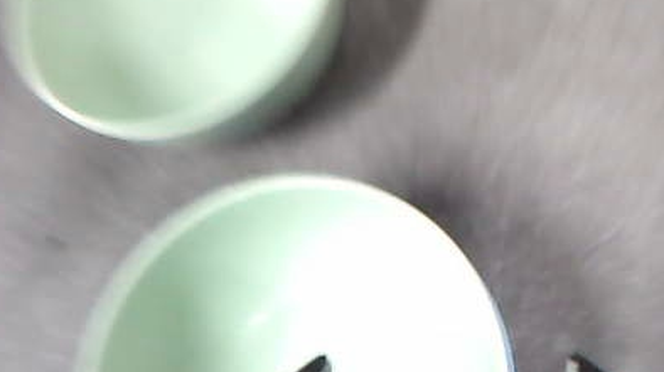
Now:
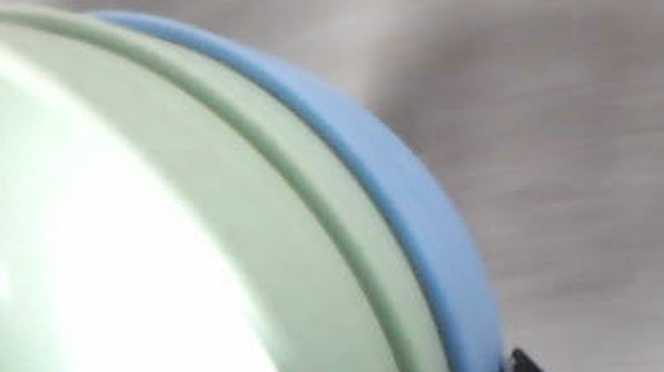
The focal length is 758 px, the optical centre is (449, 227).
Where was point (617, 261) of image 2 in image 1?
out of view
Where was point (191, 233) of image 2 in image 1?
moved
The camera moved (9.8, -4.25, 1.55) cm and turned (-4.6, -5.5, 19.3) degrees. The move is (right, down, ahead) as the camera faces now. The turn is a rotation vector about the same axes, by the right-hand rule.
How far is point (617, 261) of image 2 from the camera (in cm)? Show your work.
Match in image 1: out of view, so can't triangulate
Depth ≈ 24.0 cm
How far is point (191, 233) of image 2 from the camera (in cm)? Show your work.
Match in image 1: it moved, so can't triangulate
Depth ≈ 7.7 cm
